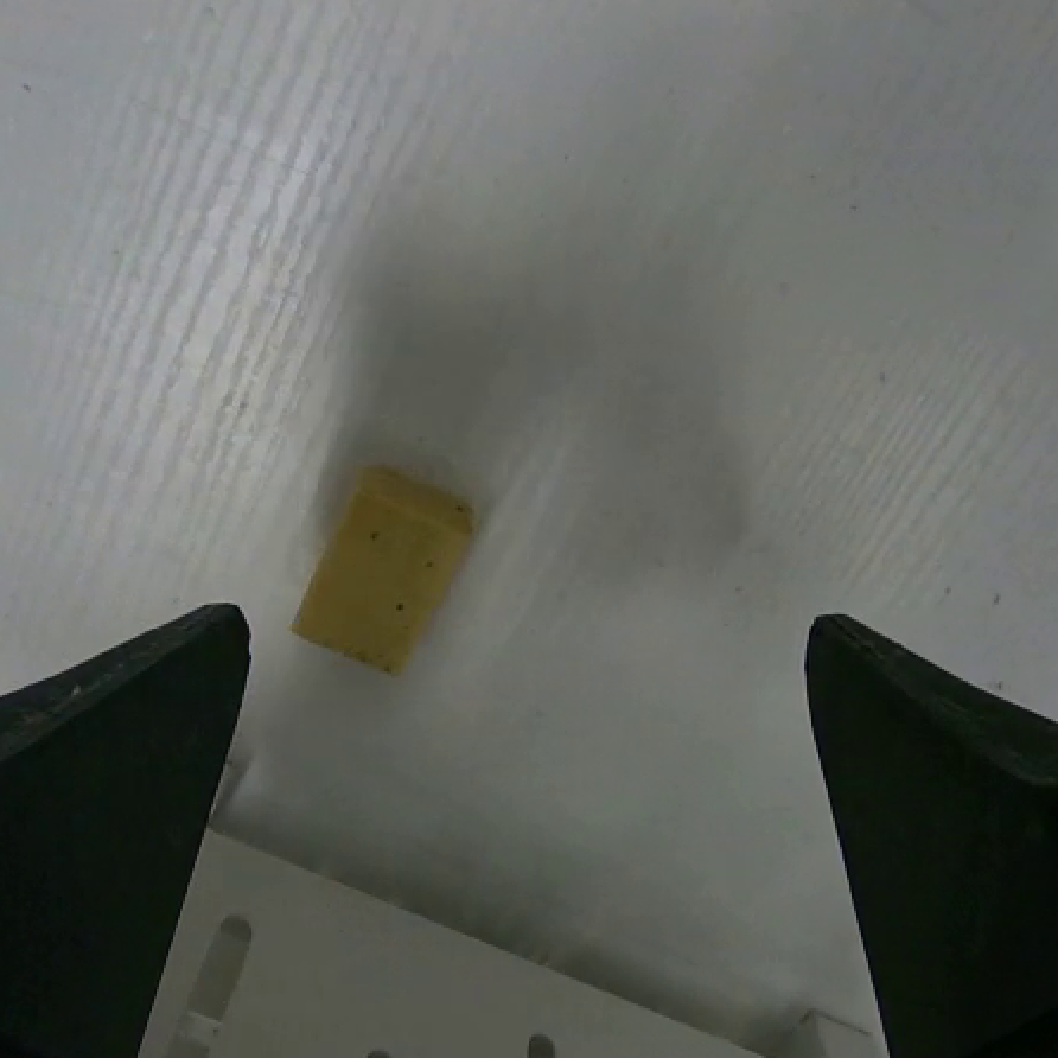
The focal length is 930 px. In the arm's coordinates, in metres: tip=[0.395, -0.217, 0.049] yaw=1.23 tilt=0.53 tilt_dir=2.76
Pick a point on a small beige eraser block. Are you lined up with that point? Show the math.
Small beige eraser block: at (387, 568)
Going straight down, the gripper lands at: (523, 573)
Offset right in the picture ≈ -0.023 m
Offset up in the picture ≈ 0.005 m
Picture right, in the arm's axes = (cos(yaw), sin(yaw)) = (cos(1.23), sin(1.23)) = (0.334, 0.942)
Picture up, in the arm's axes = (-sin(yaw), cos(yaw)) = (-0.942, 0.334)
Move = offset right * picture right + offset up * picture up = -0.023 * (0.334, 0.942) + 0.005 * (-0.942, 0.334) = (-0.012, -0.020) m
Target = tip + move = (0.395, -0.217) + (-0.012, -0.020) = (0.383, -0.237) m
Distance to move = sqrt((-0.012)^2 + (-0.020)^2) = 0.023 m
Lined up (within 0.02 m)? 0.023 >= 0.02, so no
